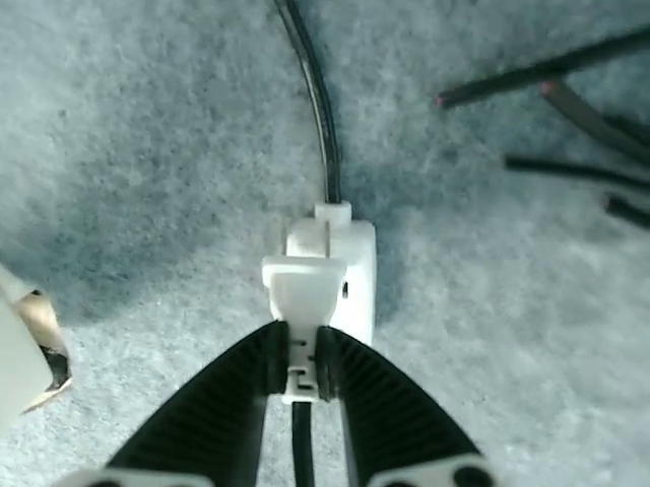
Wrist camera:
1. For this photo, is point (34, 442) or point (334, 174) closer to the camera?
Point (334, 174)
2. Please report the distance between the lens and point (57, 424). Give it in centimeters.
21.8 centimetres
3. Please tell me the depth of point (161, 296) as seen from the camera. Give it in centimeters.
17.8 centimetres
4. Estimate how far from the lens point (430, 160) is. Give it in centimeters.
14.4 centimetres
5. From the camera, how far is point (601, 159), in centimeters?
13.7 centimetres
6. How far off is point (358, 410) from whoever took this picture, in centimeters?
9.6 centimetres
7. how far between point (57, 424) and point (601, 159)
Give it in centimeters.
25.3 centimetres
